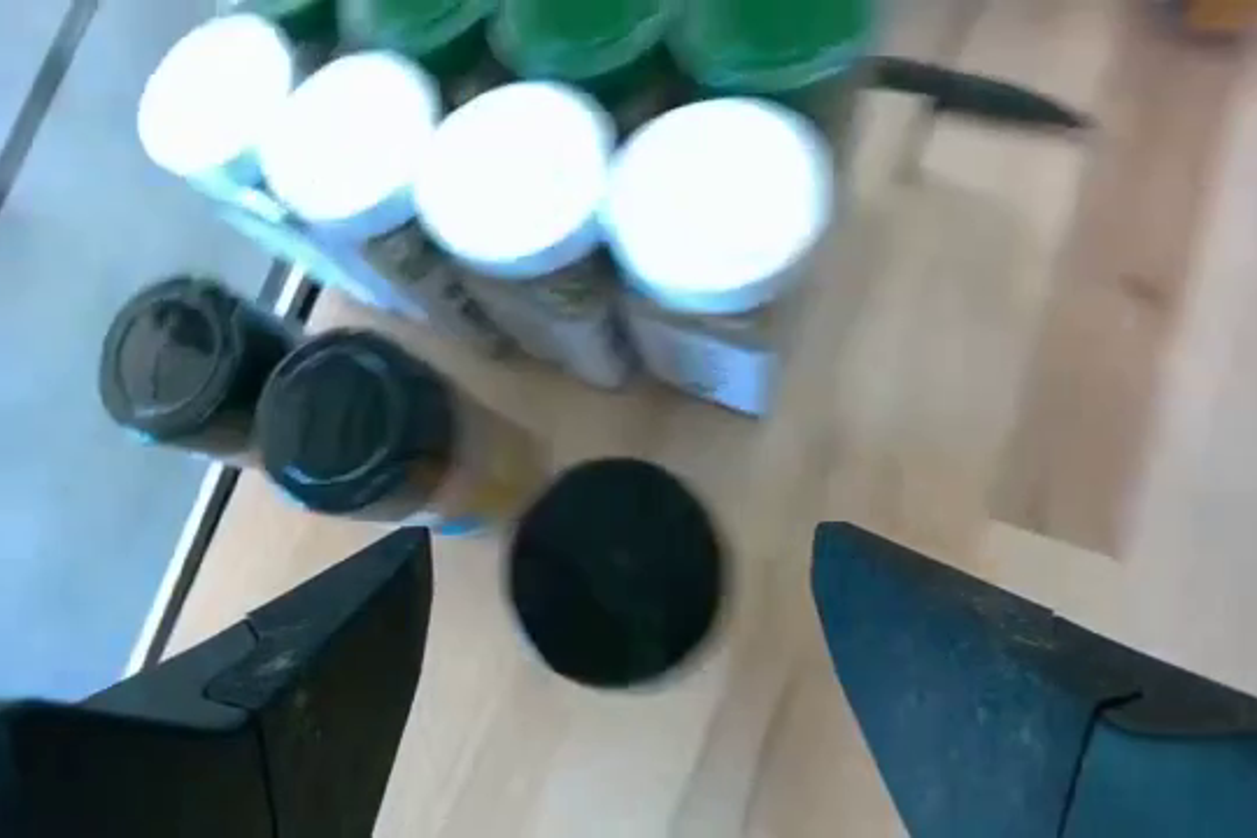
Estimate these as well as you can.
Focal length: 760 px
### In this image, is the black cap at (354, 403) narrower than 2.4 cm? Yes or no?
no

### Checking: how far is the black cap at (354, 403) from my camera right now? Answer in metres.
0.160 m

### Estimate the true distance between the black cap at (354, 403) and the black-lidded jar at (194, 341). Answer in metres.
0.049 m

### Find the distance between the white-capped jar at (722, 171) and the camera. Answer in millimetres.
149 mm

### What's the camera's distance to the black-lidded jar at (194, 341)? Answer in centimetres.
17.8 cm

